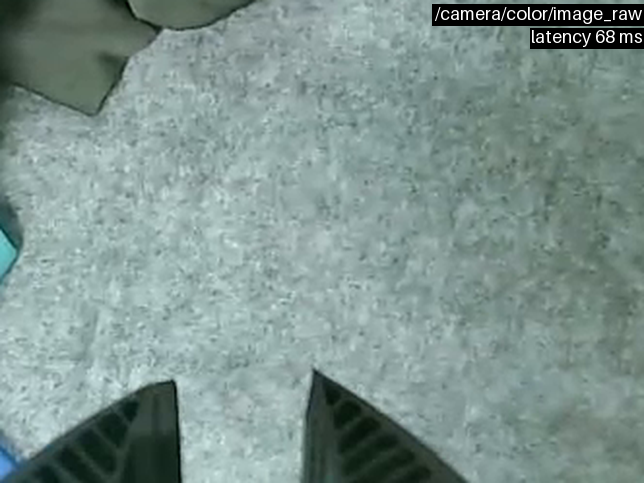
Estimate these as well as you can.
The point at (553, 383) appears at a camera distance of 249 millimeters.
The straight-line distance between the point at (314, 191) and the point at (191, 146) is 36 millimeters.
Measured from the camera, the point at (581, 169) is 247 millimeters away.
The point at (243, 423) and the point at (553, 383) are 86 millimeters apart.
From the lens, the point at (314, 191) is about 241 millimeters away.
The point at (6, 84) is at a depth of 234 millimeters.
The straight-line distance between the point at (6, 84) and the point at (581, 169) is 158 millimeters.
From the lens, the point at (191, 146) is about 238 millimeters away.
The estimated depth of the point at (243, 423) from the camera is 242 millimeters.
